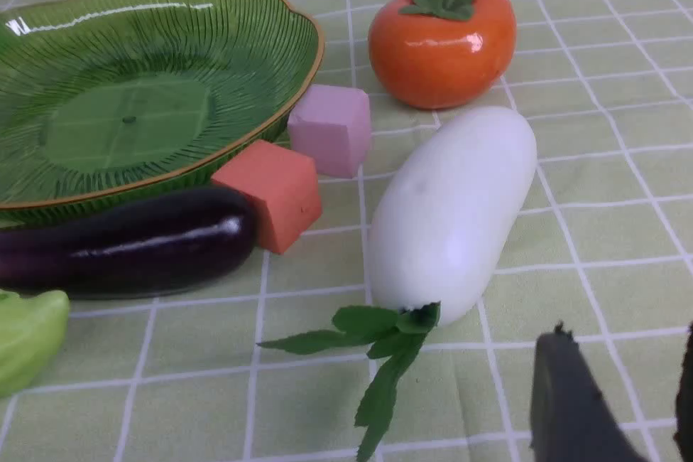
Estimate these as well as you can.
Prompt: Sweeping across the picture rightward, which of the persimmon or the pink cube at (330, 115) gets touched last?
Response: The persimmon

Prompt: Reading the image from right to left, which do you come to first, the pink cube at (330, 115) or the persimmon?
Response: The persimmon

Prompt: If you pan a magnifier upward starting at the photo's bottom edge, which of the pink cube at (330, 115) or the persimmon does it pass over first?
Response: The pink cube

